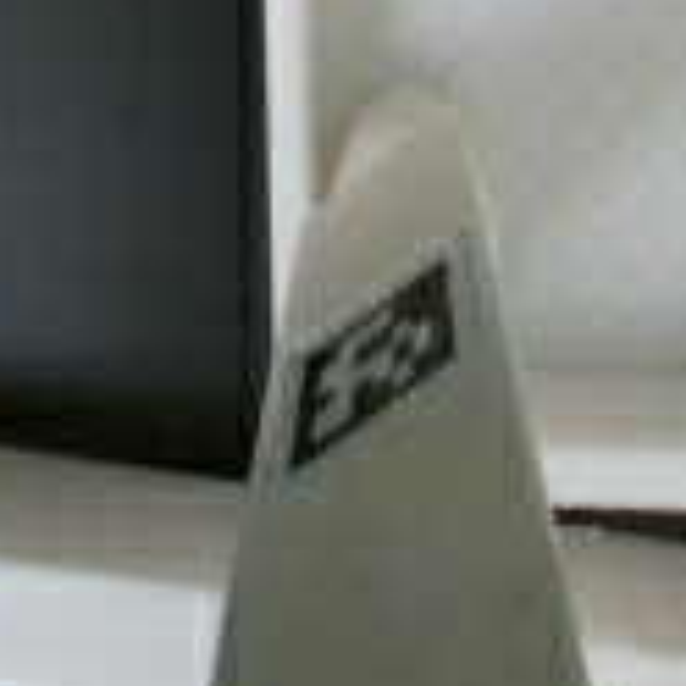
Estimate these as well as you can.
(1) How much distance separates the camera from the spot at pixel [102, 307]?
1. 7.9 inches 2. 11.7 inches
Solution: 1
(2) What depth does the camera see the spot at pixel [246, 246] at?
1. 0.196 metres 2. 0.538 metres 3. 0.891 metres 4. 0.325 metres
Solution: 1
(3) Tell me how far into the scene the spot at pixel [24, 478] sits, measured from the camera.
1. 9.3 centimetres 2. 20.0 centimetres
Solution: 2
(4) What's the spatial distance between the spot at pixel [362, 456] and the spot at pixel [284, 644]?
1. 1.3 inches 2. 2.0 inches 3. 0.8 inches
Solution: 3
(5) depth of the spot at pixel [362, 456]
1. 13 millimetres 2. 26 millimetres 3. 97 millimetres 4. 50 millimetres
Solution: 3
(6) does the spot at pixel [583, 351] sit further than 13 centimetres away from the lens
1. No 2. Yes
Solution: 2
